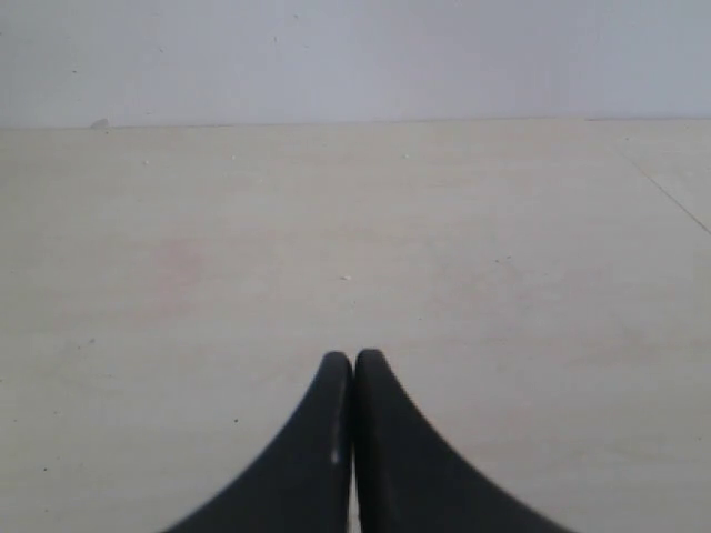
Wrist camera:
Prompt: Is pixel (x=184, y=54) further away from the camera than pixel (x=151, y=368)? Format: JSON
Response: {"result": true}

Prompt: If you measured straight from pixel (x=626, y=329) to pixel (x=166, y=201) with a ruler, what would you get (cm)? Format: JSON
Response: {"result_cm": 41.1}

Prompt: Where along the depth axis is pixel (x=152, y=495), counting from the camera (cm)? Format: JSON
Response: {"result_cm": 28.9}

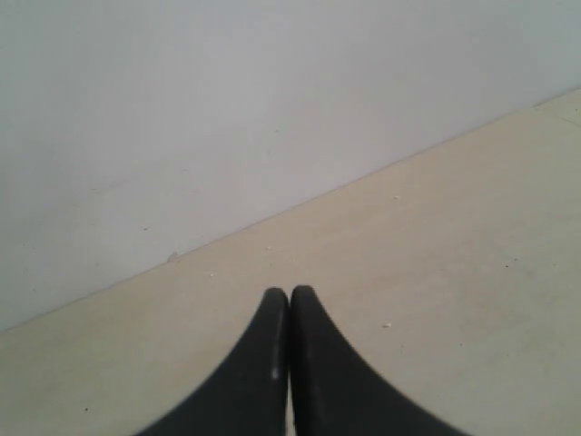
Prompt: Is pixel (x=253, y=352) further away from the camera than pixel (x=103, y=134)? Format: JSON
Response: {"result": false}

Prompt: If you measured straight from pixel (x=79, y=391) to pixel (x=327, y=107) with a ruler, what would you get (cm)? Format: JSON
Response: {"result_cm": 47.8}

Prompt: Where along the depth axis is pixel (x=150, y=305), counting from the camera (cm)? Format: JSON
Response: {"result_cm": 64.1}

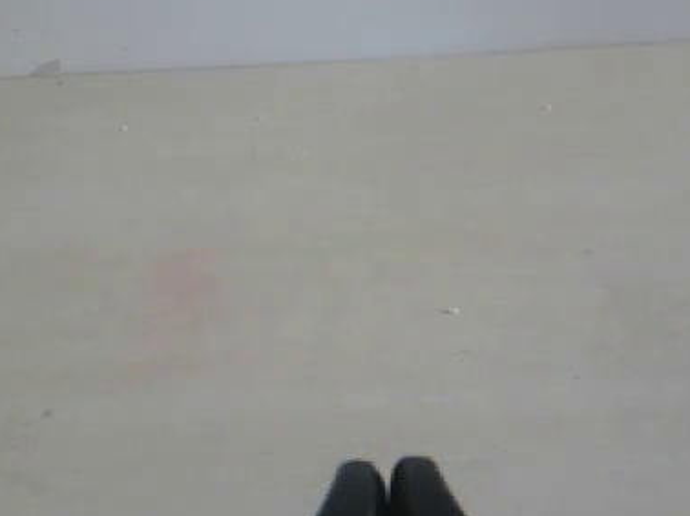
Prompt: Is pixel (x=331, y=332) further away from the camera than pixel (x=522, y=104)? Format: JSON
Response: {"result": false}

Prompt: If you measured straight from pixel (x=331, y=332) to pixel (x=499, y=360) with a ruler, what would you get (cm)? Format: JSON
Response: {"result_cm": 8.0}

Prompt: Where along the depth axis is pixel (x=499, y=360), counting from the camera (cm)? Format: JSON
Response: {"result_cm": 39.7}

